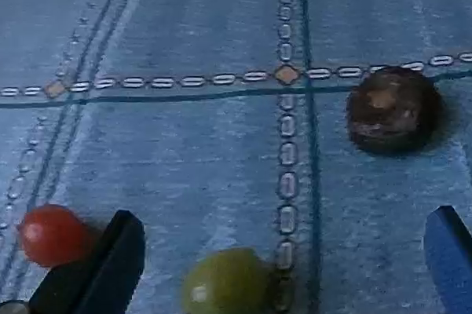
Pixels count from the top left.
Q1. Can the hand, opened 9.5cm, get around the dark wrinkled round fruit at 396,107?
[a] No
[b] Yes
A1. b

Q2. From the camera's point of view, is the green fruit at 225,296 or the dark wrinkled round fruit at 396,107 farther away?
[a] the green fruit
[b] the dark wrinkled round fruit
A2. b

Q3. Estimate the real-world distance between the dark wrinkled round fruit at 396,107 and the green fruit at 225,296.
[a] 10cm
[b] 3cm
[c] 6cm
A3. a

